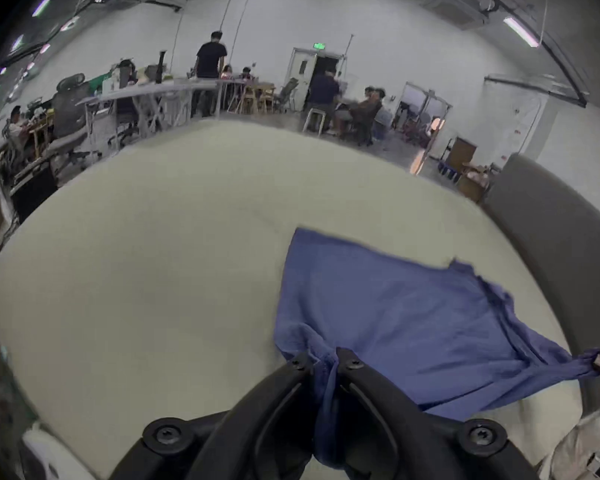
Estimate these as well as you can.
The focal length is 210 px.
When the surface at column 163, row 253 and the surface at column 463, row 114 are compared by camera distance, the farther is the surface at column 463, row 114.
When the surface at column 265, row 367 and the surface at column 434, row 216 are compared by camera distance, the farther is the surface at column 434, row 216.
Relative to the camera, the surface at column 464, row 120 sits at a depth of 189.2 in.
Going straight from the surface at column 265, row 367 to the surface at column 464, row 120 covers 321.9 in.
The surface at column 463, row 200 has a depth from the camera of 43.5 in.
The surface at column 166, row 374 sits 7.4 in from the camera.
